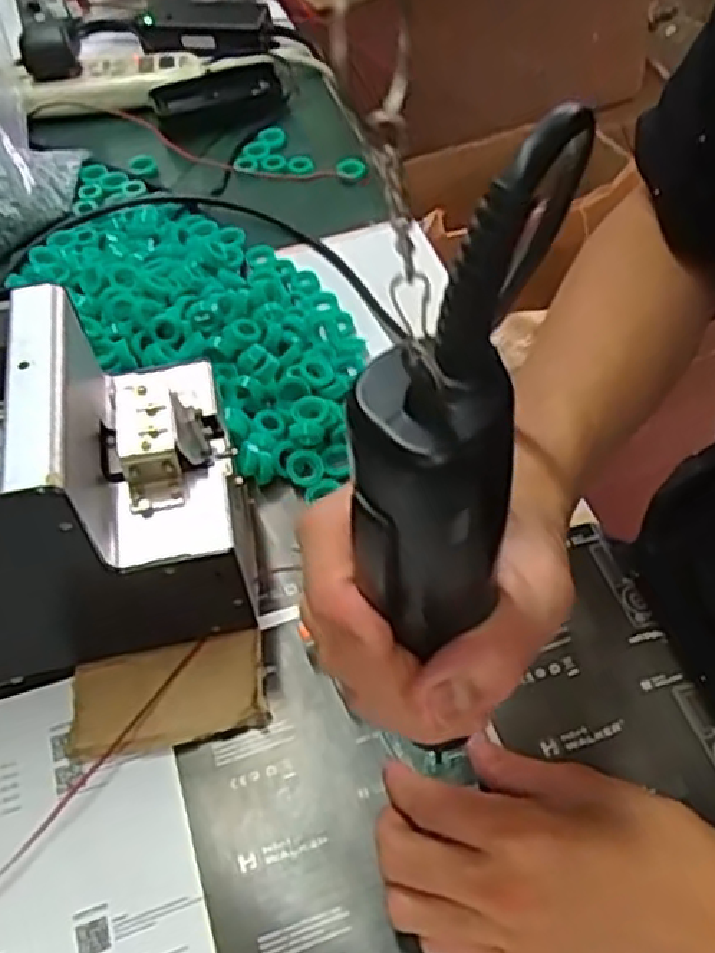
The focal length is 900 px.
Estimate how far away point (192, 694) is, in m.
0.45
